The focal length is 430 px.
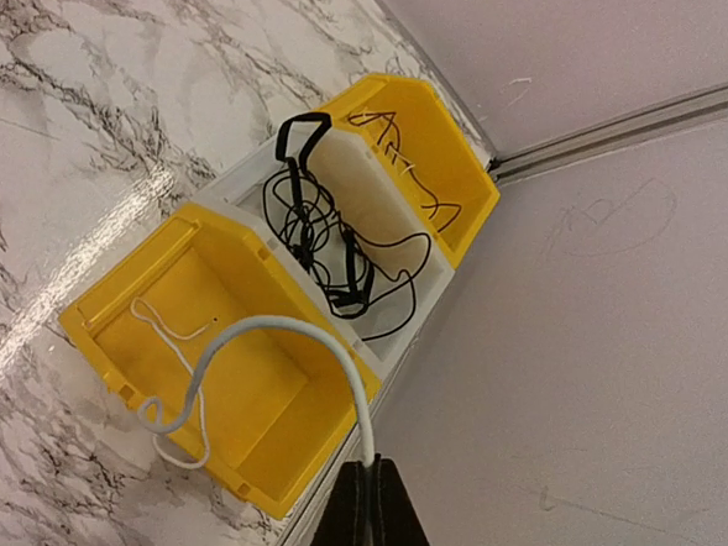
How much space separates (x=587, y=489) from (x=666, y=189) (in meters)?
0.314

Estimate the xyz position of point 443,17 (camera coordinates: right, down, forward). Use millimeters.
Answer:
(103, -330, 479)

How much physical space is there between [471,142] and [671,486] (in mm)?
466

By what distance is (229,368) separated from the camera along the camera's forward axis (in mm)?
304

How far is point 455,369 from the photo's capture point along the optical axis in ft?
1.345

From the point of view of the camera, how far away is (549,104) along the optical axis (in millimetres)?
502

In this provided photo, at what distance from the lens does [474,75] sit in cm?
52.6

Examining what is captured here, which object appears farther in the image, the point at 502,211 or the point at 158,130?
the point at 502,211

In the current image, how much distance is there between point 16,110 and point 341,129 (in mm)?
253

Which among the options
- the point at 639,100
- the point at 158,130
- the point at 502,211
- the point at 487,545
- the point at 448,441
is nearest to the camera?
the point at 487,545

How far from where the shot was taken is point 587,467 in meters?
0.244

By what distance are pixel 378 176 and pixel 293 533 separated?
0.996 ft

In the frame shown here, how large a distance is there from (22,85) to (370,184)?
0.936 feet

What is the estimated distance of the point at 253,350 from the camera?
1.041 ft

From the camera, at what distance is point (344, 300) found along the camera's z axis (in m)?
0.351

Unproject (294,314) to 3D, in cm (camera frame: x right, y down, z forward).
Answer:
(-4.4, 2.6, 27.0)

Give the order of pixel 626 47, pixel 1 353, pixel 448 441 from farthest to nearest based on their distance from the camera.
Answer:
pixel 626 47 → pixel 448 441 → pixel 1 353

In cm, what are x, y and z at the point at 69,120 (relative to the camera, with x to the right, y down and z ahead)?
(-21.6, -11.0, 24.7)

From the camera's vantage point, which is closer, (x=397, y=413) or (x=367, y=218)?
(x=367, y=218)

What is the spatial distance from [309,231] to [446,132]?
6.80 inches

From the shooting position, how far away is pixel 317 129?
12.62 inches

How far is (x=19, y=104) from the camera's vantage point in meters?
0.221

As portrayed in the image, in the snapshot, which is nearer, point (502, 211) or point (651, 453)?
point (651, 453)
